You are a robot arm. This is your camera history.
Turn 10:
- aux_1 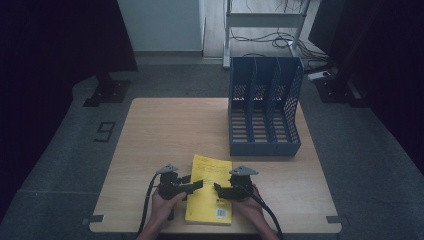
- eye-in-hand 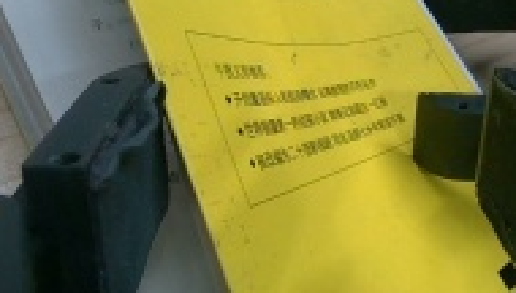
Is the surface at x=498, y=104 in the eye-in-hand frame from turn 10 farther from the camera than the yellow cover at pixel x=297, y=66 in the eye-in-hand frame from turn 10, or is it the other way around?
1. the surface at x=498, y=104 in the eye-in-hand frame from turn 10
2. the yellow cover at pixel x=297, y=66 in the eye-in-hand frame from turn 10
2. the yellow cover at pixel x=297, y=66 in the eye-in-hand frame from turn 10
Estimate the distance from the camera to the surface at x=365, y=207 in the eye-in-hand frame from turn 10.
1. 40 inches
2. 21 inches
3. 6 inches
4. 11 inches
3. 6 inches
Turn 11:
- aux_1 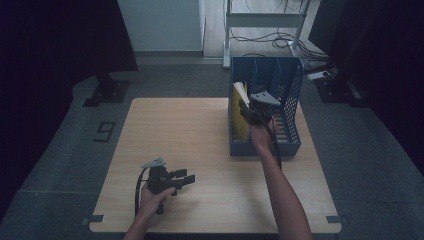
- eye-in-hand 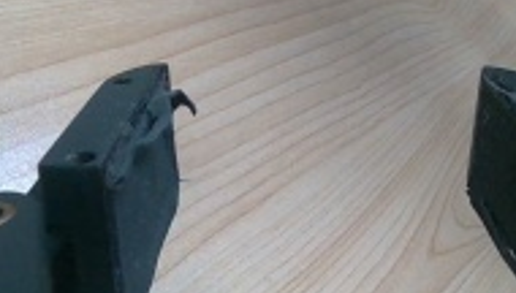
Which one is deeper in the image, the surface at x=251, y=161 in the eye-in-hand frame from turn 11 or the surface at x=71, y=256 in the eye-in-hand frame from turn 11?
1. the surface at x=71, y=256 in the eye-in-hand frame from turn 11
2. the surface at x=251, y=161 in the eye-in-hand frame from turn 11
2. the surface at x=251, y=161 in the eye-in-hand frame from turn 11
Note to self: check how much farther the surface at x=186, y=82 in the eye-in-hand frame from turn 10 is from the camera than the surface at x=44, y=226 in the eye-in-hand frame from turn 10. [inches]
1 inch
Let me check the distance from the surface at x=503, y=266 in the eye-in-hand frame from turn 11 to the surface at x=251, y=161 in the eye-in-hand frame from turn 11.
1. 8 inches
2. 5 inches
2. 5 inches
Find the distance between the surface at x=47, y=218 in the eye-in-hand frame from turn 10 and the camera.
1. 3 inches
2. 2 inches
1. 3 inches
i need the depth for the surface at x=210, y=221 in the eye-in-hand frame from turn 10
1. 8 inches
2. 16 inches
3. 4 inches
3. 4 inches
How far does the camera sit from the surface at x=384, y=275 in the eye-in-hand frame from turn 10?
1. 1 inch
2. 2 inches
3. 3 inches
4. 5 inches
4. 5 inches
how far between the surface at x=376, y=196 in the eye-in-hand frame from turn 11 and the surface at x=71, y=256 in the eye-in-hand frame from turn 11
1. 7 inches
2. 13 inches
1. 7 inches
